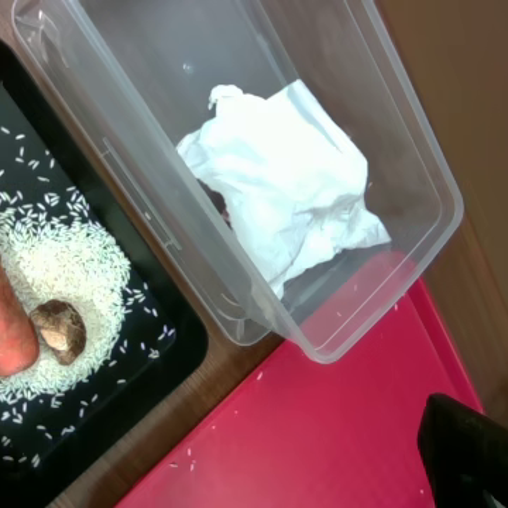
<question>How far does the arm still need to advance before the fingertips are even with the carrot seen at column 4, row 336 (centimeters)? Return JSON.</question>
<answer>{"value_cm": 16.0}</answer>
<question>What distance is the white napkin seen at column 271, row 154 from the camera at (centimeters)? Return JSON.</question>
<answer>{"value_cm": 34.9}</answer>
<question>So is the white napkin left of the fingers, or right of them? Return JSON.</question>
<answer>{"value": "right"}</answer>
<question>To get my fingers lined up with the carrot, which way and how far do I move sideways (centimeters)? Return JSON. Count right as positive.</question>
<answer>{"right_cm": -12.1}</answer>
